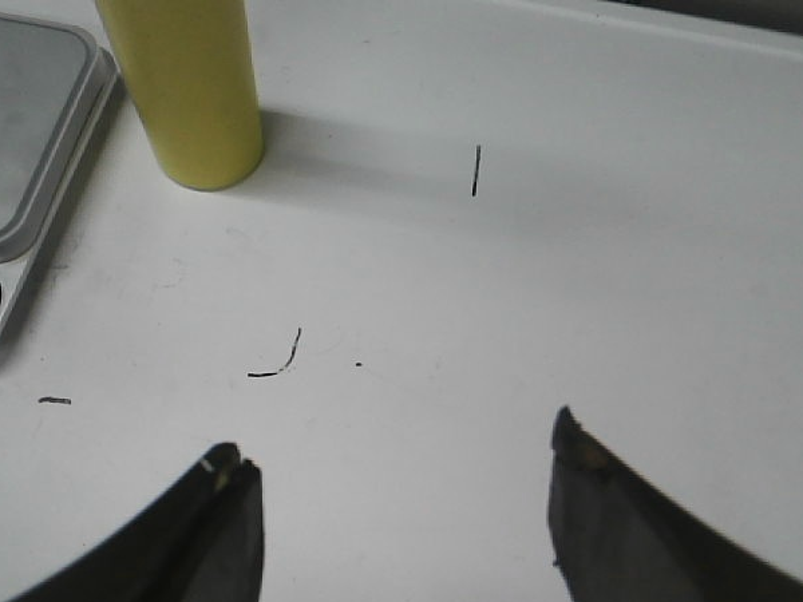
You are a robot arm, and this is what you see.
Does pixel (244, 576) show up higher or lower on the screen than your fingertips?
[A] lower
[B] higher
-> [A]
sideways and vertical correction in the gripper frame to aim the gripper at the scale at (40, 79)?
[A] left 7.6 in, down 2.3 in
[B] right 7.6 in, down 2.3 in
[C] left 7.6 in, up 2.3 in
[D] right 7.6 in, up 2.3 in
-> [C]
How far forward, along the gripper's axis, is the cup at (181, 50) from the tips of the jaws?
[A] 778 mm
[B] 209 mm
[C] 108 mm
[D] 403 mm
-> [B]
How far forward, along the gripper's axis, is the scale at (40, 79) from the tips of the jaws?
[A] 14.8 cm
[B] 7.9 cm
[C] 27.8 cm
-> [C]
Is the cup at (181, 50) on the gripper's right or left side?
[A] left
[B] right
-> [A]
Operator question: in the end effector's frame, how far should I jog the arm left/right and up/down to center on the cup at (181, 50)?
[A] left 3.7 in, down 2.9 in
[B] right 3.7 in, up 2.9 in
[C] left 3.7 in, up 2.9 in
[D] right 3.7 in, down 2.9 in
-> [C]
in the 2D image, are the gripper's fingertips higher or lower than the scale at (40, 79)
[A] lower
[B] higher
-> [A]
